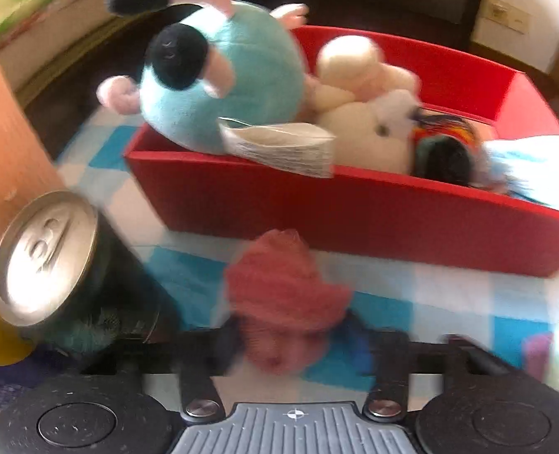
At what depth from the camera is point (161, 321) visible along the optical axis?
13.1cm

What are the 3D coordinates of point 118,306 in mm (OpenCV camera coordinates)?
(-58, 27, 97)

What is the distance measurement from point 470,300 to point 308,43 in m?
0.235

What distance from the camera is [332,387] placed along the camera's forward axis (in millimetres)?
138

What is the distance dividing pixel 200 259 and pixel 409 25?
2.118 ft

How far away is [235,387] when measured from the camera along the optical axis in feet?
0.460

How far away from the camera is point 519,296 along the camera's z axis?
0.509 feet

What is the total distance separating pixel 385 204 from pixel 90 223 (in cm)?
11.9

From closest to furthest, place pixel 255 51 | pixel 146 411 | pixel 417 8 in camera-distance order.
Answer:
pixel 146 411 → pixel 255 51 → pixel 417 8

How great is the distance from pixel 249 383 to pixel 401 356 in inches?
3.64

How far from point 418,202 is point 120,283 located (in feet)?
0.409

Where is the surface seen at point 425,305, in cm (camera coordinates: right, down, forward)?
(8.4, 4.4, 16.0)

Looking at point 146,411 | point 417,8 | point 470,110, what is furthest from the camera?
point 417,8

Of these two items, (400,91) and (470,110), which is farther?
(470,110)

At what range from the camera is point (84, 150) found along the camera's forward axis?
24.9cm

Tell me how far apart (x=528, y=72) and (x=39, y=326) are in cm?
130.2

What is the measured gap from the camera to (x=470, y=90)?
0.745 ft

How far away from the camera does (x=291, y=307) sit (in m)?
0.116

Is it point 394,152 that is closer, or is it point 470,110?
point 394,152

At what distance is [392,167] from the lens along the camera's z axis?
156mm

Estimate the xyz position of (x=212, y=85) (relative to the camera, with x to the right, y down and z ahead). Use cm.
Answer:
(-2.2, -4.7, 9.3)

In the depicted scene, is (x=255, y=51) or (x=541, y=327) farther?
(x=541, y=327)

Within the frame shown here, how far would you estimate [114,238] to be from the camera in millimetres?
97
